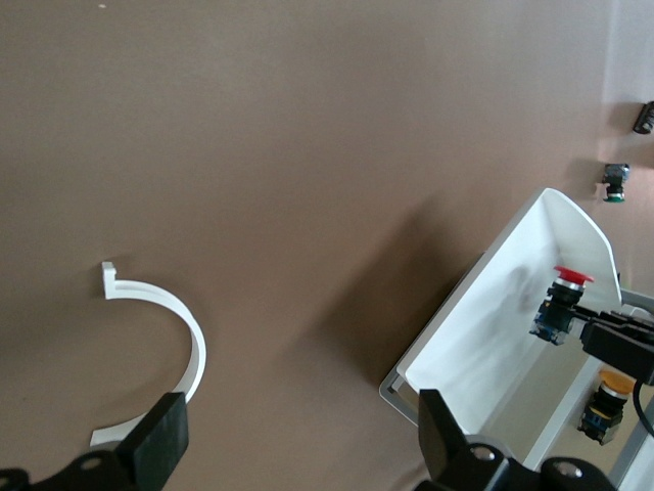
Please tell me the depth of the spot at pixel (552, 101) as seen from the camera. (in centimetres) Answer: The spot at pixel (552, 101) appears at a camera distance of 63.5 centimetres.
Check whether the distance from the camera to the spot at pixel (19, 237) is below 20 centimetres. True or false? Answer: false
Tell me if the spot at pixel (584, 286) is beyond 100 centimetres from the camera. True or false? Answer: false
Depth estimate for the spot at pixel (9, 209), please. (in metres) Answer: Looking through the camera, the spot at pixel (9, 209) is about 0.293 metres away.
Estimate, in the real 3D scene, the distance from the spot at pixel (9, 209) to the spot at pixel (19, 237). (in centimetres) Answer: Measured in 3D, the distance from the spot at pixel (9, 209) to the spot at pixel (19, 237) is 2.3 centimetres.
